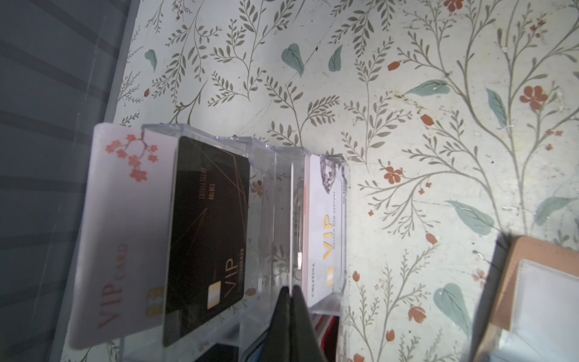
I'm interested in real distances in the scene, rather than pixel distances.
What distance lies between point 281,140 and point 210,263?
114 mm

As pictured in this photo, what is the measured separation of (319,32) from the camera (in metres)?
0.187

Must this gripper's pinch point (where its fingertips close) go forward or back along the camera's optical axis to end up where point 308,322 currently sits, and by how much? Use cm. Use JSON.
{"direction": "back", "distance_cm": 2.3}

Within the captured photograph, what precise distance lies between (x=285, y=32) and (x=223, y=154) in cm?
14.7

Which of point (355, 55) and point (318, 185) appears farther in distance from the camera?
point (355, 55)

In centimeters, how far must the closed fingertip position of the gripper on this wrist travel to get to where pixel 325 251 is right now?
5.0

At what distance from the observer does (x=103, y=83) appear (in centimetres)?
26.2

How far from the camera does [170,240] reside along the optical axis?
0.299ft

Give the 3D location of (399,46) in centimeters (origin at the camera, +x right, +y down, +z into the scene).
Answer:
(9.2, -10.5, 17.0)

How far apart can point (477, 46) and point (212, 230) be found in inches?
8.94

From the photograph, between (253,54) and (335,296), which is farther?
(253,54)

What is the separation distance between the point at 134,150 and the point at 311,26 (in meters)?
0.180

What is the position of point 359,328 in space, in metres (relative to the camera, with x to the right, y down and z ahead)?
(0.054, 0.106, 0.156)

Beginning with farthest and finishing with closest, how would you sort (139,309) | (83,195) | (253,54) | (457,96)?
(83,195)
(253,54)
(457,96)
(139,309)

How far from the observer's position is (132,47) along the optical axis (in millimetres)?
239

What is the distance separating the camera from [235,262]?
12.4 centimetres

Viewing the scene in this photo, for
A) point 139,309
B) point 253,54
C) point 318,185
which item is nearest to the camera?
point 139,309

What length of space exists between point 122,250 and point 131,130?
5.0 centimetres

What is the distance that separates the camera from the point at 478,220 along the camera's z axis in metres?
0.145

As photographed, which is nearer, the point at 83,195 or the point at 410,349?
the point at 410,349

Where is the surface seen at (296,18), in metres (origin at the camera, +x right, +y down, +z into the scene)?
(0.007, -0.145, 0.194)

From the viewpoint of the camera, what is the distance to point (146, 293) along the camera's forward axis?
0.093 meters

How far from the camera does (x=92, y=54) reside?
0.247 metres

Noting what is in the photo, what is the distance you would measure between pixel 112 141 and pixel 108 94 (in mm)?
254

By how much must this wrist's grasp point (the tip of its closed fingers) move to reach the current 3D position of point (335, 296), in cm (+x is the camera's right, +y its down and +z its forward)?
(3.4, 2.5, 5.0)

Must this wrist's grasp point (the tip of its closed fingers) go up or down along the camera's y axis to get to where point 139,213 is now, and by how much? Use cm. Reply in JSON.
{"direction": "up", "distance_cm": 3.7}

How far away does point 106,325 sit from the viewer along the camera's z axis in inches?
3.33
